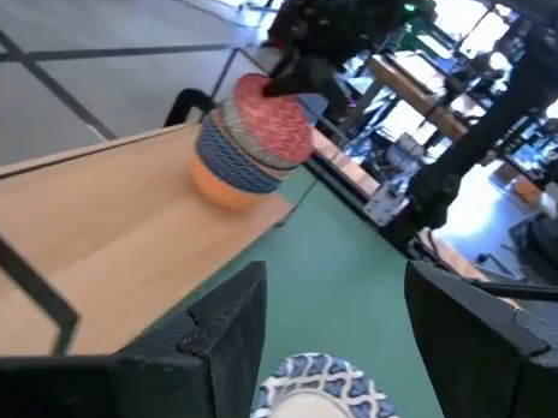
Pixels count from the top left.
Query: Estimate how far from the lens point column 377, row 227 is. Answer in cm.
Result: 78.7 centimetres
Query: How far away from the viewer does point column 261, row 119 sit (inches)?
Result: 18.4 inches
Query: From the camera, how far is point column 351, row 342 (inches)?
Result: 20.9 inches
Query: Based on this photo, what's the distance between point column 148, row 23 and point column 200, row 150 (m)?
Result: 2.871 metres
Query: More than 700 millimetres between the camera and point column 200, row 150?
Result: no
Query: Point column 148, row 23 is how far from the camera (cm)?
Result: 289.0 centimetres
